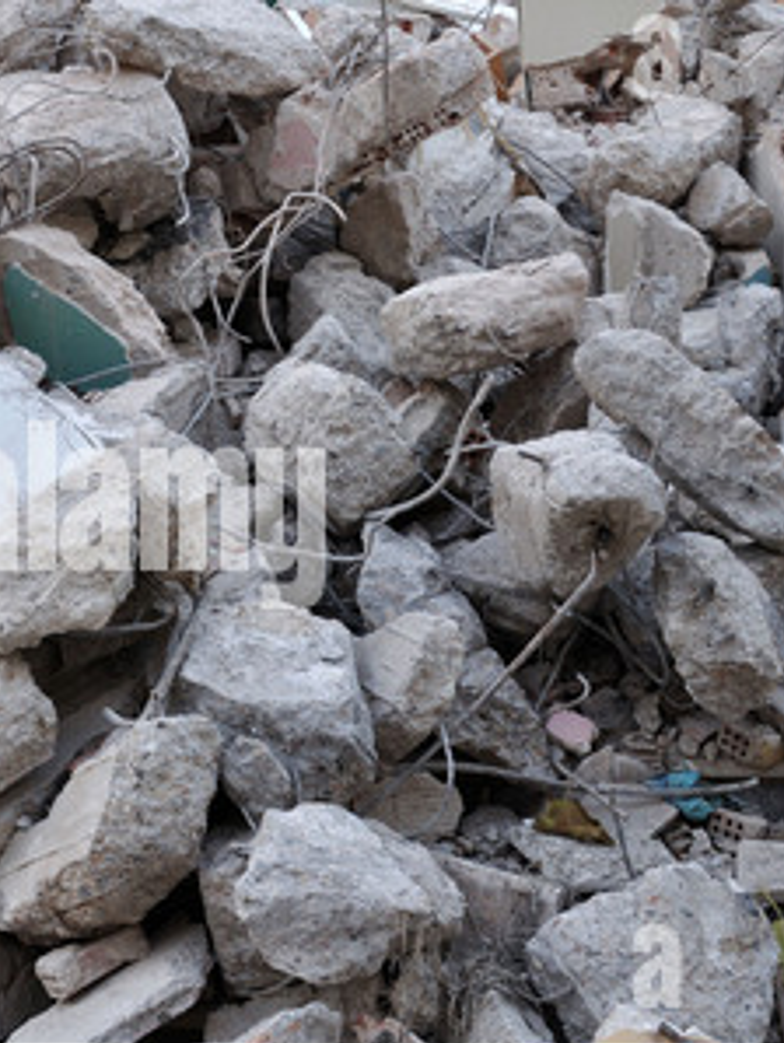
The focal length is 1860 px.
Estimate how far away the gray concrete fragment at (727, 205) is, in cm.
623.0
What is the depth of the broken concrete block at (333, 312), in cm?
529.7
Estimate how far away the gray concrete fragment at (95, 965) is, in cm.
331.2
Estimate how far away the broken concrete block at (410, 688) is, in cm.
377.7
